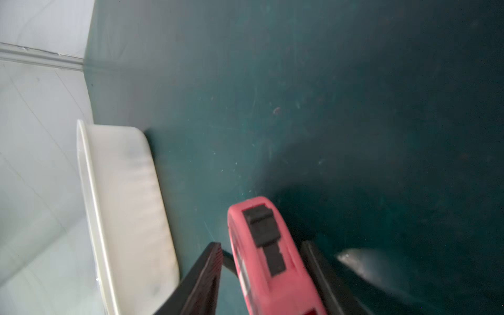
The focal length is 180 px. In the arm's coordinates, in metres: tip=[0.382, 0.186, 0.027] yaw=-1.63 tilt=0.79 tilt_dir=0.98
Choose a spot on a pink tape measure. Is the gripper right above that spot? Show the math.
Pink tape measure: at (268, 256)
Going straight down, the gripper lands at: (284, 240)
Gap right in the image ≈ 0.016 m, after correcting for the viewing angle (in raw pixels, the point is left of the landing spot)
Gap up in the image ≈ 0.017 m, after correcting for the viewing angle (in raw pixels, the point is below the landing spot)
Image right, in the arm's axes = (cos(yaw), sin(yaw)) = (cos(-1.63), sin(-1.63)) = (-0.059, -0.998)
Image up, in the arm's axes = (-sin(yaw), cos(yaw)) = (0.998, -0.059)
Move = gap right * image right + gap up * image up = 0.016 * (-0.059, -0.998) + 0.017 * (0.998, -0.059) = (0.016, -0.017) m
Target = tip + move = (0.382, 0.186) + (0.016, -0.017) = (0.398, 0.169) m
Length of the move = sqrt(0.016^2 + (-0.017)^2) = 0.023 m
Lined up (within 0.02 m)? 0.023 >= 0.02, so no
